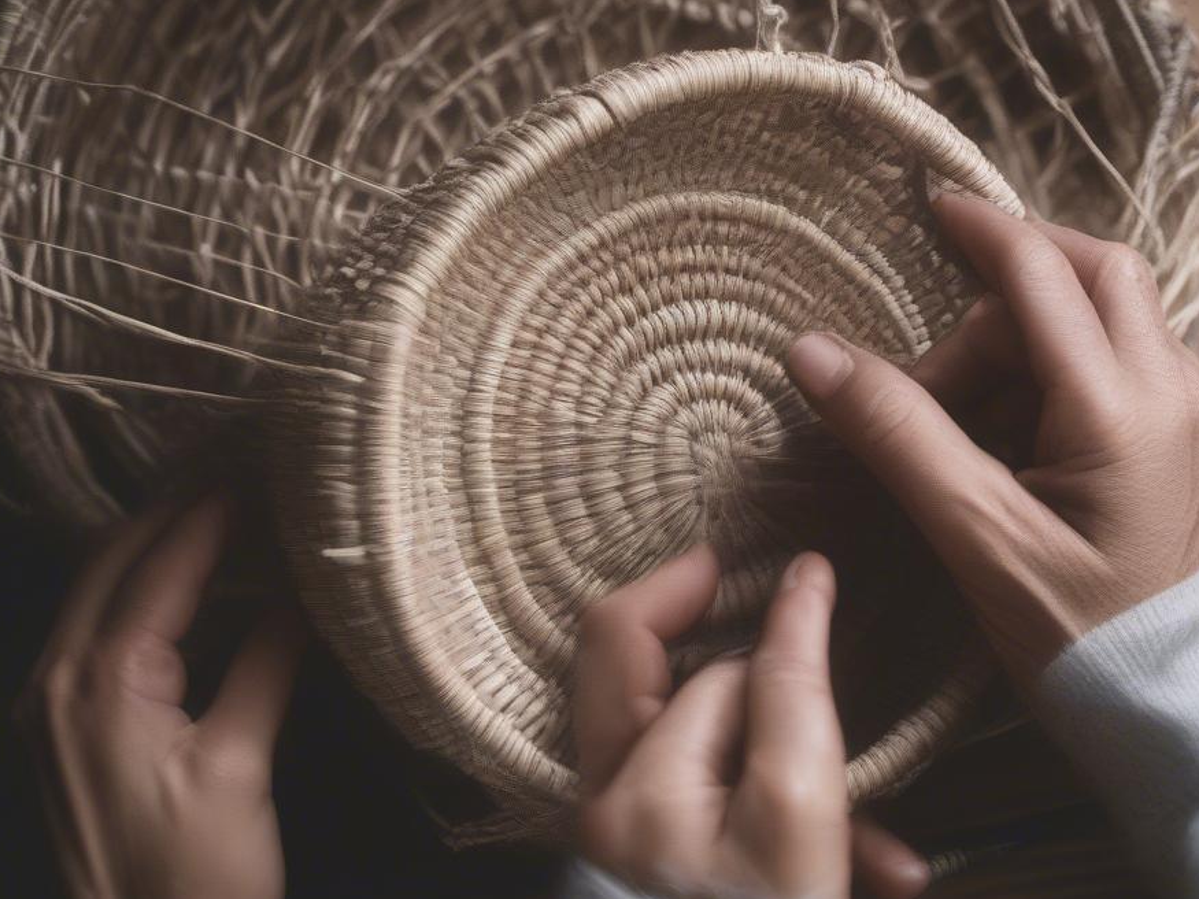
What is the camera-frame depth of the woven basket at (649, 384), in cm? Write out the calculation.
Edges: (326, 637), (972, 140)
Actual span across the view ~ 32.8 cm
Span in the image = sqrt((972 - 326)**2 + (637 - 140)**2) = 815 px
Focal length ~ 1140 px
Distance = focal length * actual span / span in the image = 1140 * 32.8 / 815 = 45.9 cm
